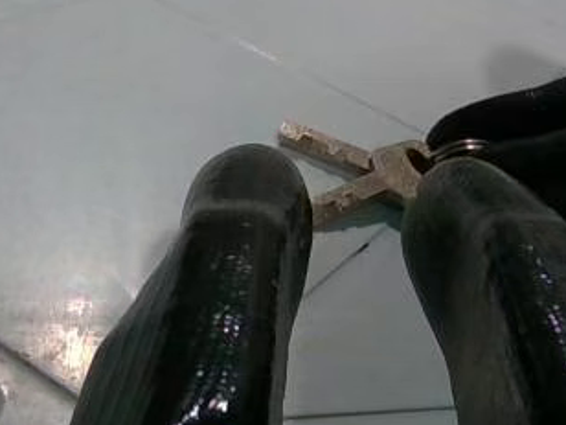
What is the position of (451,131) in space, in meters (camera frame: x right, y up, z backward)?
(0.038, 0.018, -0.167)

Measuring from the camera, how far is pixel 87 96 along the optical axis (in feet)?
0.538

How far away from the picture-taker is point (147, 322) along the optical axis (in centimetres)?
7.0

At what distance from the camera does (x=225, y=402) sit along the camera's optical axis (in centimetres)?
6.3

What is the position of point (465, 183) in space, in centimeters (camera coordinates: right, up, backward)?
(2.2, 0.4, -9.0)

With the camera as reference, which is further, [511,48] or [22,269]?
[511,48]

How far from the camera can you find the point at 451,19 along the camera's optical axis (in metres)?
0.248

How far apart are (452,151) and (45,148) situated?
0.281ft

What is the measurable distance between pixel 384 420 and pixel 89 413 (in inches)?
2.43

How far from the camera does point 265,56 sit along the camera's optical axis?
0.646ft

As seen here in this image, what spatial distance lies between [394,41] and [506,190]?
146 millimetres

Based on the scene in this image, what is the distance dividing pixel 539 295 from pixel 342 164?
0.102 m

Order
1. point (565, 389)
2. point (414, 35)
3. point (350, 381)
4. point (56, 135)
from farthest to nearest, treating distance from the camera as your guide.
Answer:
point (414, 35)
point (56, 135)
point (350, 381)
point (565, 389)

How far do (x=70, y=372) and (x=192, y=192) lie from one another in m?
0.035

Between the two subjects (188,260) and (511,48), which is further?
(511,48)

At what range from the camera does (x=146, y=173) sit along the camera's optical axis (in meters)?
0.151

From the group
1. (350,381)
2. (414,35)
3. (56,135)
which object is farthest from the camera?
(414,35)

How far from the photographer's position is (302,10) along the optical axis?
223 millimetres

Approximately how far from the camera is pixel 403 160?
0.549 feet

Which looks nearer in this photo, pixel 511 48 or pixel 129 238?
pixel 129 238

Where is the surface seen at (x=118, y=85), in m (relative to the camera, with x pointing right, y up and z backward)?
(-0.037, 0.029, -0.170)

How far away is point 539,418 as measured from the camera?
0.203 feet

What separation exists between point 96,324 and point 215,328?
0.061m
